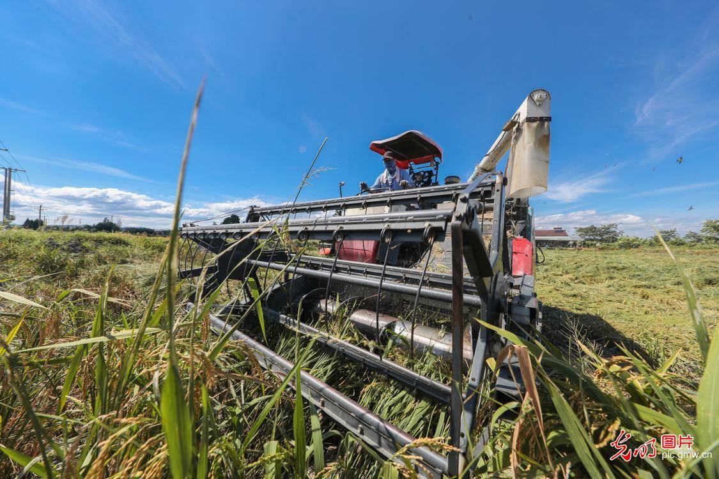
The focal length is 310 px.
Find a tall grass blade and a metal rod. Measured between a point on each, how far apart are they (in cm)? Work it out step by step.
Tall grass blade: pixel (101, 350), depth ≈ 60.0 cm
Metal rod: pixel (378, 198), depth ≈ 212.7 cm
Offset in the image plane ≈ 81.1 cm
Depth offset = 212.7 - 60.0 = 152.7 cm
Distance = sqrt(offset in the image plane^2 + depth offset^2) = sqrt(81.1^2 + 152.7^2) = 172.9 cm
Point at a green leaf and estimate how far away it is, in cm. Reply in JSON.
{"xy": [95, 339], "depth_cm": 57.3}
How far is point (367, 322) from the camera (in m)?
1.40
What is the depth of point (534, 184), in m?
1.44
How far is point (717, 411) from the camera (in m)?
0.48
